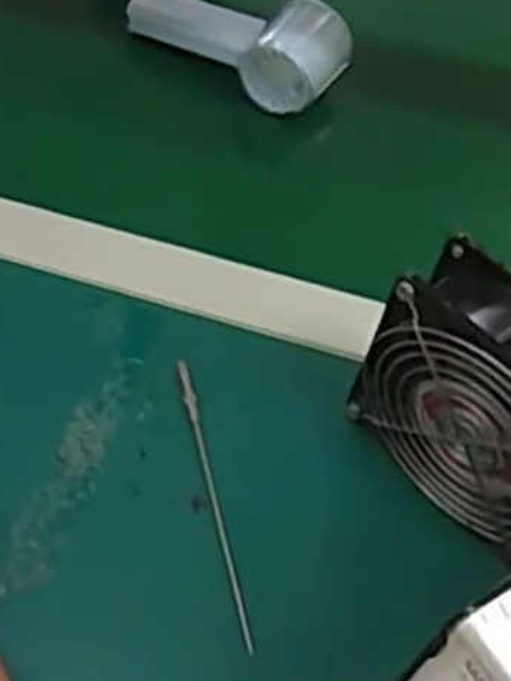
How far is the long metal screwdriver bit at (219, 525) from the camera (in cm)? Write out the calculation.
Edge pixels: (180, 358), (249, 654)
Physical size ≈ 14.7 cm
Apparent size = √((249 − 180)² + (654 − 358)²) = 304 px
Focal length ≈ 960 px
Distance from the camera = focal length × physical size ÷ apparent size = 960 × 14.7 ÷ 304 = 46.4 cm
